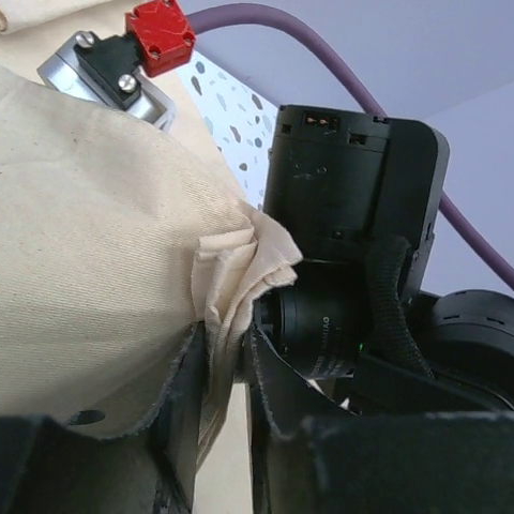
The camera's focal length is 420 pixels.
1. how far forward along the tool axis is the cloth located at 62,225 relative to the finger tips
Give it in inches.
0.4 inches
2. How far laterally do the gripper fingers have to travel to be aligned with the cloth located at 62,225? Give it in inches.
left: 1.8 inches
